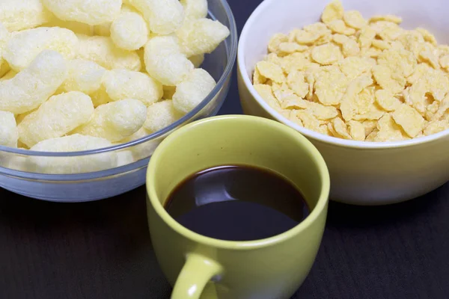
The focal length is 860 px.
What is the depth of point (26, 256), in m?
0.468
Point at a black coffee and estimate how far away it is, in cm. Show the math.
Position in the image: (237, 203)
Opposite edges: (167, 202), (306, 205)
Size in pixels = √((306 - 167)² + (205 - 202)²) = 139 px
Physical size ≈ 6.9 cm
Depth = focal length × physical size / size in pixels = 860 × 6.9 / 139 = 42.7 cm
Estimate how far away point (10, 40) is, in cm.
46.3
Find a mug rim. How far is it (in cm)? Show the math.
Position in the image: (240, 243)
Opposite edges: (146, 187), (328, 186)
Size in pixels = √((328 - 146)² + (187 - 186)²) = 182 px
Physical size ≈ 8.1 cm
Depth = focal length × physical size / size in pixels = 860 × 8.1 / 182 = 38.3 cm
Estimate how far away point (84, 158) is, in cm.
43.1
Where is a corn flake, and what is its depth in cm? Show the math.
Position in the image: (330, 87)
Opposite edges: (325, 105), (337, 69)
Size in pixels = √((337 - 325)² + (105 - 69)²) = 38 px
Physical size ≈ 2.2 cm
Depth = focal length × physical size / size in pixels = 860 × 2.2 / 38 = 49.8 cm
